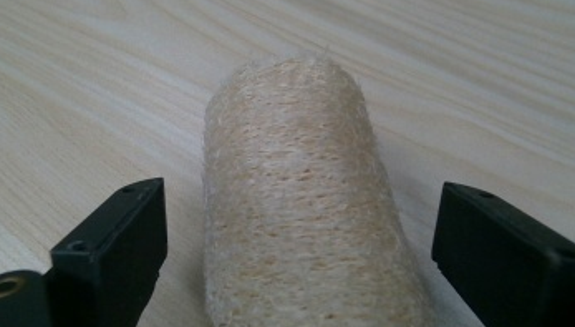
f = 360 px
nearer of the spot at (350,10) and the spot at (372,196) ... the spot at (372,196)
measured depth of the spot at (96,4) ... 162 millimetres
depth to the spot at (342,155) ... 75 millimetres
the spot at (483,181) distance to camera ... 128 millimetres
